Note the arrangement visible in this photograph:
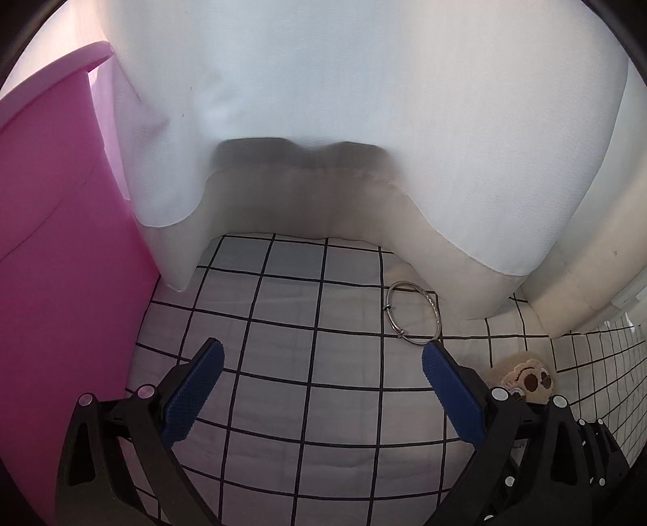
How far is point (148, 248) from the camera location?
0.161 metres

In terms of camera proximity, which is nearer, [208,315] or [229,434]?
[229,434]

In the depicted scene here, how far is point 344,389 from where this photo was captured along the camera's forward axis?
148 mm

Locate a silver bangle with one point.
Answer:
(413, 314)

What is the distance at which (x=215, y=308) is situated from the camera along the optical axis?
0.573ft

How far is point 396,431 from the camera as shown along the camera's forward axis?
0.132 meters

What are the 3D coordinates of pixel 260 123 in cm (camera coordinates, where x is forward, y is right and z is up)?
(14.2, -4.3, 9.9)

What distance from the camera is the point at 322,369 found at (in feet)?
0.509

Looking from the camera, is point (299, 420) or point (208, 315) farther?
point (208, 315)

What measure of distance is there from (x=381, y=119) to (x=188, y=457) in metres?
0.254

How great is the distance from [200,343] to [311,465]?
113 mm

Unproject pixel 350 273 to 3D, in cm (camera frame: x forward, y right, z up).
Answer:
(19.8, 2.2, -0.2)

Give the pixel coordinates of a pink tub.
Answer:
(61, 243)

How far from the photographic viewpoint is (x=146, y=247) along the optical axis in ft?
0.522

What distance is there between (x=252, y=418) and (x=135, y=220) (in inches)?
6.19

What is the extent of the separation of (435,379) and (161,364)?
0.178 m

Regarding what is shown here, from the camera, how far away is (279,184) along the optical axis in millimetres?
179

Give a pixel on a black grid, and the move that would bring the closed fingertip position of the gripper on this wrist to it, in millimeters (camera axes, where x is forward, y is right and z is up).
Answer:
(307, 332), offset (39, -11, -8)

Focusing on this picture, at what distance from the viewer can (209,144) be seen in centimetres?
14.3

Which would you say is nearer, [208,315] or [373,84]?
[373,84]
